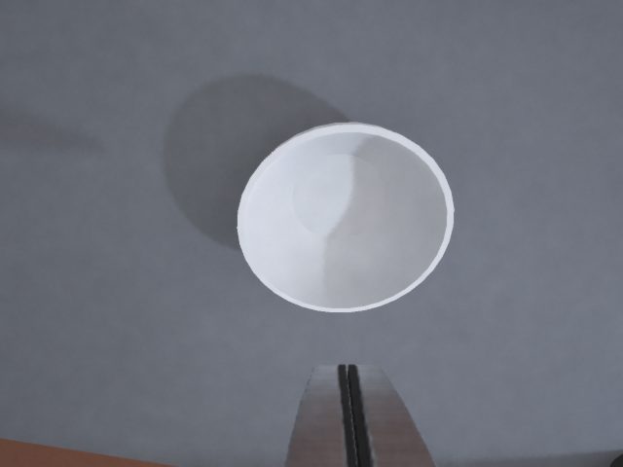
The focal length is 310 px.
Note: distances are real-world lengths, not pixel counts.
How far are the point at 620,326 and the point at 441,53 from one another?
0.256 m

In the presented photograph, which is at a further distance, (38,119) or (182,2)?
(38,119)

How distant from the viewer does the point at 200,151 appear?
0.569 ft

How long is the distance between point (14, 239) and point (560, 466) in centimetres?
57.0

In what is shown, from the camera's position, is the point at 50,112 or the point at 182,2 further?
the point at 50,112

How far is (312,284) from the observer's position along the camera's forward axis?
18.3cm

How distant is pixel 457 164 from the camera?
17.7 cm

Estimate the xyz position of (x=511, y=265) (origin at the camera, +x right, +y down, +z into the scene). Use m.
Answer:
(0.136, 0.022, 0.213)

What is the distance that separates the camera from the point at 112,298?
0.229 m

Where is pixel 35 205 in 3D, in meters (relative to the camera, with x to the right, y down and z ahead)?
(-0.169, -0.017, 0.191)

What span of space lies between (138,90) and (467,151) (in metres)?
0.177

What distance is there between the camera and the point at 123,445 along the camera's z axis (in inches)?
13.31

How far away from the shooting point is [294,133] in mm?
168

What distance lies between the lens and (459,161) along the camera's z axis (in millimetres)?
176

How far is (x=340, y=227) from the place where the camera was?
19.3 centimetres

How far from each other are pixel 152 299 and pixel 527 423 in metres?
0.373

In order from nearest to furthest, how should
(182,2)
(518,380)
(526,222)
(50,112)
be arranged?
(182,2), (50,112), (526,222), (518,380)
